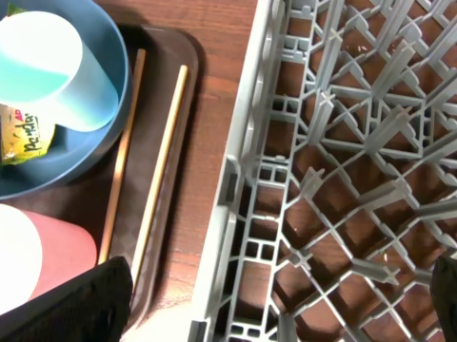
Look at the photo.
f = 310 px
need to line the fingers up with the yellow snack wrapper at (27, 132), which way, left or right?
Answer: Left
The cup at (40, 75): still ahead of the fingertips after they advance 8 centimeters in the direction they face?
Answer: Yes
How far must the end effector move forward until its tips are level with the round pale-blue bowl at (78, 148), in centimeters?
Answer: 19.8 centimeters
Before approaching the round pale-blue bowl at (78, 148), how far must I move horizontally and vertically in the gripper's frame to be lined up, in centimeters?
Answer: Left: 18.7 centimeters; down: 3.1 centimeters
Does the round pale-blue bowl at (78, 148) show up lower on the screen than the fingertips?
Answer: No
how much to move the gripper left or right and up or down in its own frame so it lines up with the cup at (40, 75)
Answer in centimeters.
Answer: Left: 19.7 centimeters; up: 3.7 centimeters
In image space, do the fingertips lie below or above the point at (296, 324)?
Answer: Above
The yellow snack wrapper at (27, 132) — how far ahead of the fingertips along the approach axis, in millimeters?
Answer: 197 millimeters
